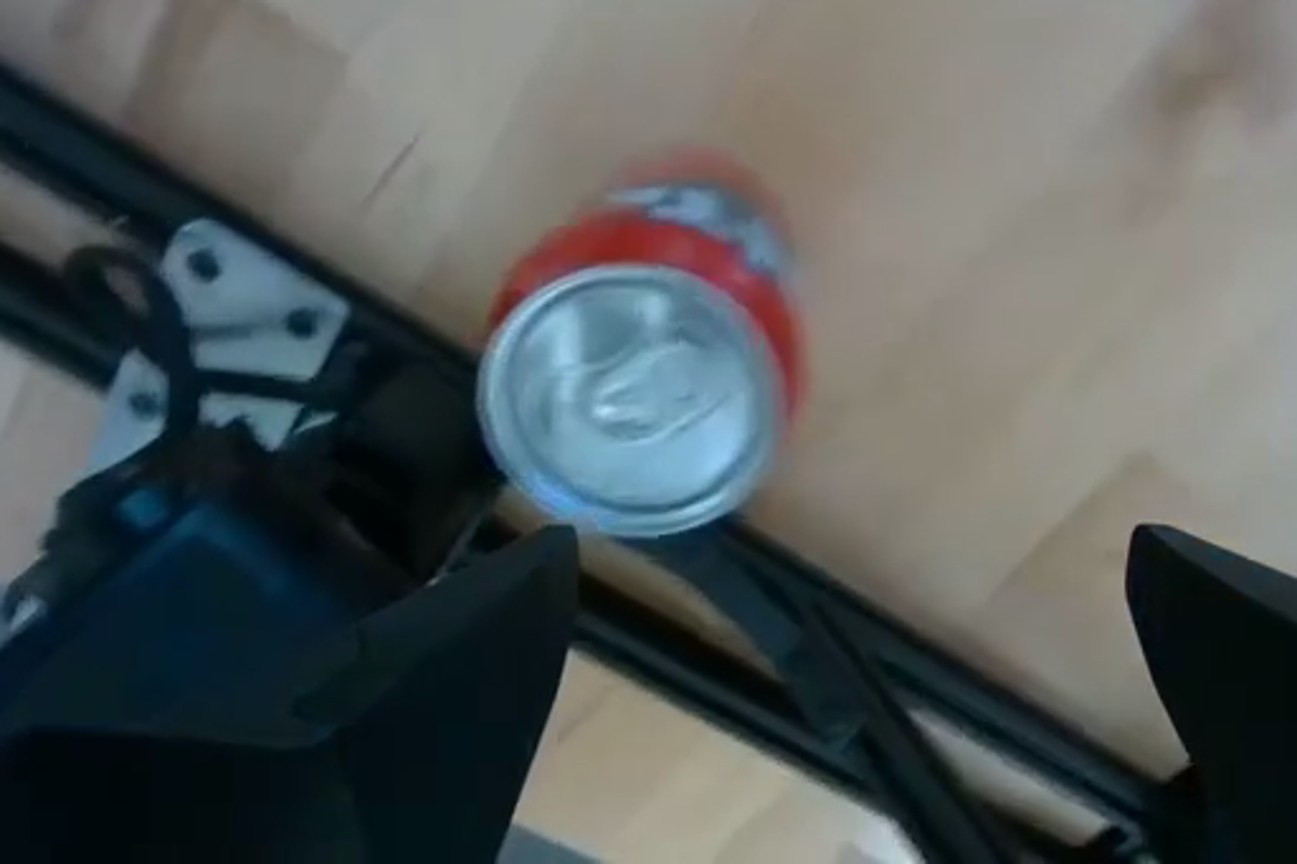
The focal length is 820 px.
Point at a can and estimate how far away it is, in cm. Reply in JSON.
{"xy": [639, 371], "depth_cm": 15.3}
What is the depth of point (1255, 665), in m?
0.078
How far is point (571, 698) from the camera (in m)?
0.339
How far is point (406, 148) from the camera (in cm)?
25.1
